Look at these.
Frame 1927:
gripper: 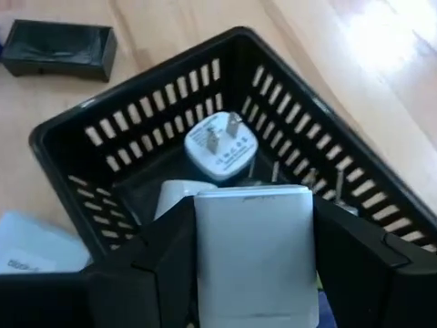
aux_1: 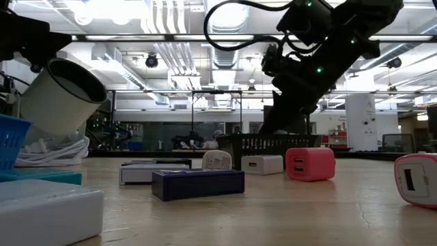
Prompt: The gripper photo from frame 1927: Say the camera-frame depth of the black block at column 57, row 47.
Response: 186 millimeters

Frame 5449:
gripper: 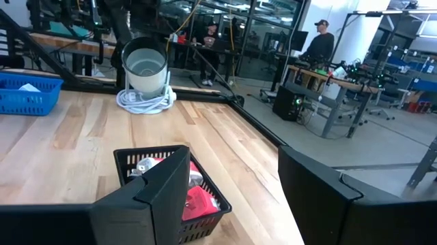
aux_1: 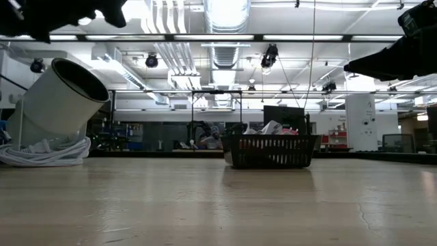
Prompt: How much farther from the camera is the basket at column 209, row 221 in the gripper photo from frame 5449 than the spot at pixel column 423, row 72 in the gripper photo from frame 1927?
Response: 42 millimeters

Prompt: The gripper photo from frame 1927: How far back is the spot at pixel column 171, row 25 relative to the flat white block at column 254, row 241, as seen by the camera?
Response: 130 millimeters

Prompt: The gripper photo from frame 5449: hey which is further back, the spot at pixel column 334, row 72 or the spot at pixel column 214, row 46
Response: the spot at pixel column 214, row 46

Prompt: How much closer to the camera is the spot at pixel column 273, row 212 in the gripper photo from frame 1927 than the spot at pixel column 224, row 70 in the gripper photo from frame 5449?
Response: 4080 millimeters

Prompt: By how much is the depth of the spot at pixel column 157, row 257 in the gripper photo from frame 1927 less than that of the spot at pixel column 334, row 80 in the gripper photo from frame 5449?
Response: 2778 millimeters

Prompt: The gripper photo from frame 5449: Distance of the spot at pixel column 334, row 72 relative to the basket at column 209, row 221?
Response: 3303 millimeters

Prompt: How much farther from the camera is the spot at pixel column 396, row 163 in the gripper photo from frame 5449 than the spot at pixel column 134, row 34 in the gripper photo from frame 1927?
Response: 2430 millimeters

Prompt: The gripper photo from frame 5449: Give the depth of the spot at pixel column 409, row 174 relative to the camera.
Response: 2474 millimeters

